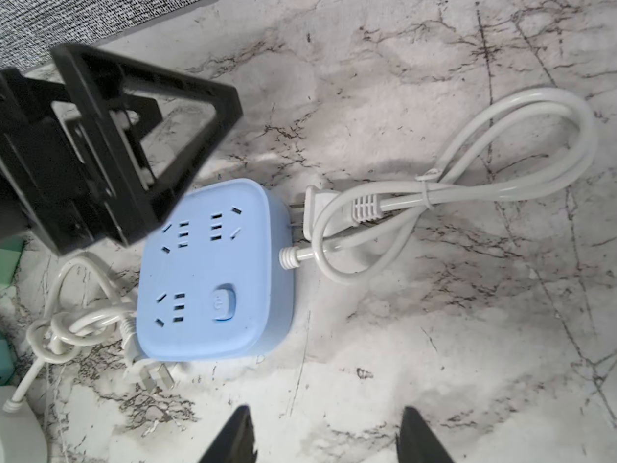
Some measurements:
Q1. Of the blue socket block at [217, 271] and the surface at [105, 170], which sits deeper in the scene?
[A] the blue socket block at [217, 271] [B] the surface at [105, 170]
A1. A

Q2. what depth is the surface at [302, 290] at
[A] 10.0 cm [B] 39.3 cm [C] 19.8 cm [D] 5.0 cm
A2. C

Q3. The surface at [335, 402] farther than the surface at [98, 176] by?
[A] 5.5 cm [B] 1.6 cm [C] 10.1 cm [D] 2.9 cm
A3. D

